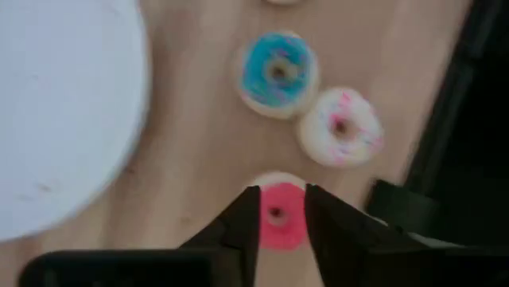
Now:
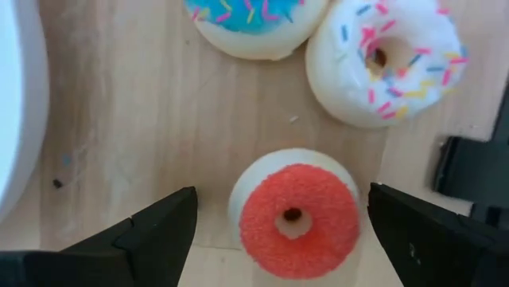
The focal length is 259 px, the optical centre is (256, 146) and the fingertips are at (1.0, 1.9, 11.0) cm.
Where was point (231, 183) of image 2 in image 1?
[243, 184]
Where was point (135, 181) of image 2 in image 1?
[182, 174]
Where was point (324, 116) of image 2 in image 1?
[305, 156]
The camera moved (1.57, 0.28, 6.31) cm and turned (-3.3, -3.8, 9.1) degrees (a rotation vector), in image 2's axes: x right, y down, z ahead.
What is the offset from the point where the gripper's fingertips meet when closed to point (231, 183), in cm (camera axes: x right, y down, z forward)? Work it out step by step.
Match in image 1: (243, 184)
Lens distortion: small
Corrected for the turn = (243, 184) rotated by (3.3, 3.8, -9.1) degrees = (265, 169)
Shift in x = 265 - 231 = 34 px
Pixels from centre = 265 - 256 = 9 px
Depth = (focal length · move right - pixels from centre · move ahead) / shift = (259 · 1.57 - 9 · 6.31) / 34 = (406.63 - 56.79) / 34 = 349.84 / 34 = 10.3 cm
Right of the camera = (x - centre x) · depth / focal length = (231 - 256) · 10.3 / 259 = -1.0 cm
Down from the camera = (y - centre y) · depth / focal length = (183 - 146) · 10.3 / 259 = 1.5 cm
Offset = (right, down, depth) - fingertips = (-1.0, 1.5, 10.3) - (1.0, 1.9, 11.0) = (-2.0, -0.4, -0.7) cm
Would the fingertips close on that exact spot? maybe
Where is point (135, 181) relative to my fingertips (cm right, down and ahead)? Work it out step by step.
Match in image 1: (182, 174)
Lens distortion: small
Corrected for the turn = (182, 174) rotated by (3.3, 3.8, -9.1) degrees = (205, 168)
Shift in x = 205 - 135 = 70 px
Pixels from centre = 205 - 256 = -51 px
Depth = (focal length · move right - pixels from centre · move ahead) / shift = (259 · 1.57 - (-51) · 6.31) / 70 = (406.63 - (-321.81)) / 70 = 728.44 / 70 = 10.4 cm
Right of the camera = (x - centre x) · depth / focal length = (135 - 256) · 10.4 / 259 = -4.9 cm
Down from the camera = (y - centre y) · depth / focal length = (181 - 146) · 10.4 / 259 = 1.4 cm
Offset = (right, down, depth) - fingertips = (-4.9, 1.4, 10.4) - (1.0, 1.9, 11.0) = (-5.9, -0.5, -0.6) cm
Would the fingertips close on that exact spot? no
